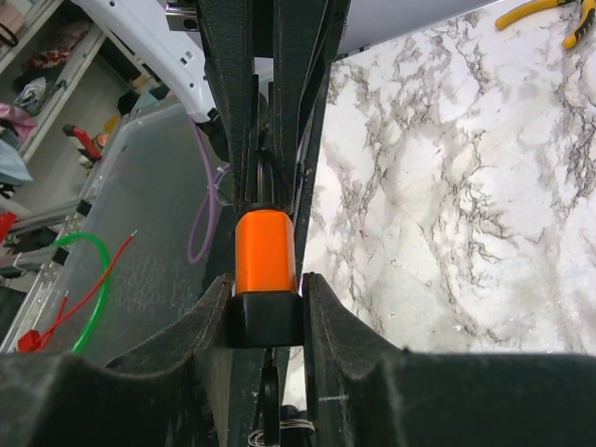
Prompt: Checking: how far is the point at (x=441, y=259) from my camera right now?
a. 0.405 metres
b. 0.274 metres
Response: a

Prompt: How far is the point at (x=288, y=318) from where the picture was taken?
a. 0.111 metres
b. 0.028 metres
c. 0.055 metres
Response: a

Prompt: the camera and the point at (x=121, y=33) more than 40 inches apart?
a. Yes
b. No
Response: b

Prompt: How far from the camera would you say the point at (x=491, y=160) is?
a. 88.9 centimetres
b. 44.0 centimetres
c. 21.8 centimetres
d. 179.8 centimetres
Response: b

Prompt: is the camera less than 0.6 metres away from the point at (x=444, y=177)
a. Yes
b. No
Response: a

